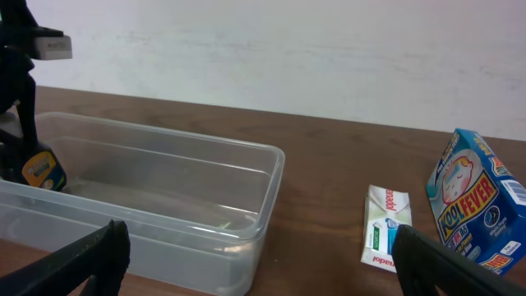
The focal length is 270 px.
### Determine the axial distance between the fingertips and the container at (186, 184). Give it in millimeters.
224 millimetres

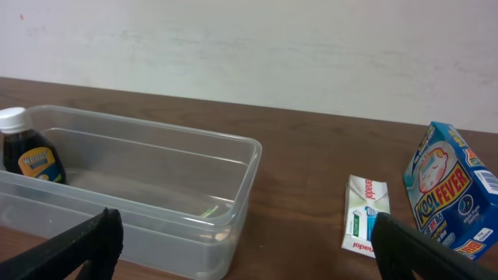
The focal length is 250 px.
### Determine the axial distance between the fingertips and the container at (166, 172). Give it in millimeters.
227 millimetres

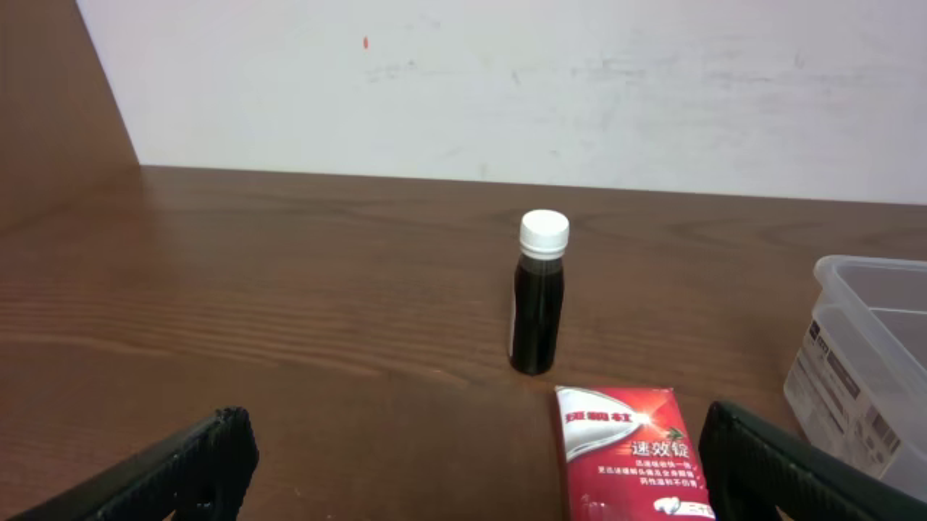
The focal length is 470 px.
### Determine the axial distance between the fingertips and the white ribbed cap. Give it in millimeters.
198 millimetres

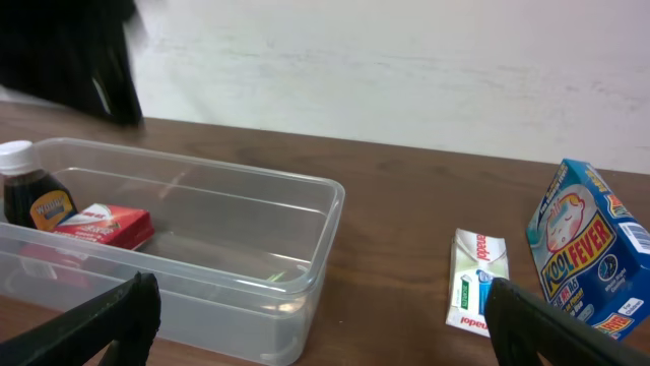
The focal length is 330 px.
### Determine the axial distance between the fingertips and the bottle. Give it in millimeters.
188 millimetres

